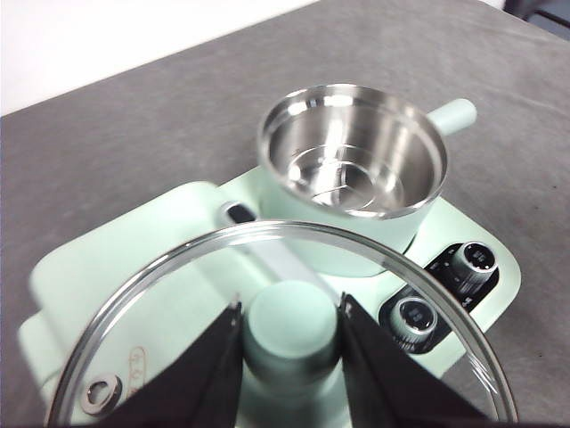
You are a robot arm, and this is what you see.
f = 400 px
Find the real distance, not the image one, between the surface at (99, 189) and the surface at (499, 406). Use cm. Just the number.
44.7
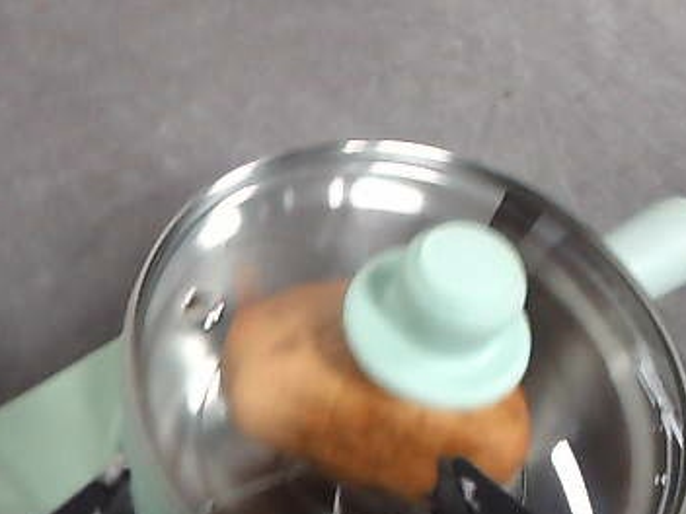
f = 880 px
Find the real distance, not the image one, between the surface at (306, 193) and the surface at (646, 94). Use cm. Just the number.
37.4
